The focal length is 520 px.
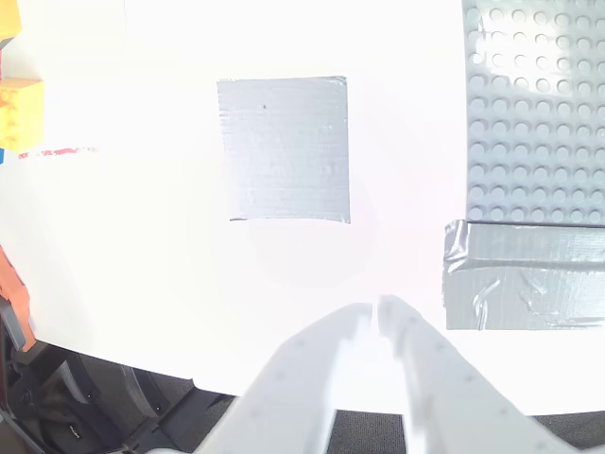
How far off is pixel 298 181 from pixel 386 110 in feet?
0.143

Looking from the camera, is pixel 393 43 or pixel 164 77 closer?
pixel 393 43

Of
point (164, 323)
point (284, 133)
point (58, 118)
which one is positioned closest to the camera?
point (284, 133)

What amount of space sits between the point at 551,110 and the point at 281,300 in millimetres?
135

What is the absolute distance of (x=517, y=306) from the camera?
19.4cm

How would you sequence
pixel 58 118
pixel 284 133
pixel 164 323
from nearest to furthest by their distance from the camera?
pixel 284 133 < pixel 58 118 < pixel 164 323

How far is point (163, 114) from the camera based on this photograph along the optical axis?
20.0cm

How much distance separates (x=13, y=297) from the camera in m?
0.249

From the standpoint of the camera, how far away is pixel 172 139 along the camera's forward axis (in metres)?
0.203

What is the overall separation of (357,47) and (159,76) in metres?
0.082

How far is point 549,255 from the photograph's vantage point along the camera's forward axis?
18.3cm

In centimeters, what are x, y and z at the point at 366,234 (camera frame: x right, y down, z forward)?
(1.3, 1.0, 19.8)

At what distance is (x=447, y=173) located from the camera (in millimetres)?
182

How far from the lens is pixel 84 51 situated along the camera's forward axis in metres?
0.197

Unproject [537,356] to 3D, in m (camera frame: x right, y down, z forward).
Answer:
(0.090, 0.065, 0.201)

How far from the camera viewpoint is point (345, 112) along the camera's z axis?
0.600ft

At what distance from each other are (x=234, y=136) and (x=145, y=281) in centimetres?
9.1

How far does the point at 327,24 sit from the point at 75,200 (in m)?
0.151

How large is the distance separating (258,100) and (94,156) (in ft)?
0.290

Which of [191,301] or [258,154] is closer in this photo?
[258,154]

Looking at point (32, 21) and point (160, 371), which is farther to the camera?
point (160, 371)

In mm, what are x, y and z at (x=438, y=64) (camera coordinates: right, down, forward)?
(37, -49, 169)

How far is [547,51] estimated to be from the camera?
15.6cm
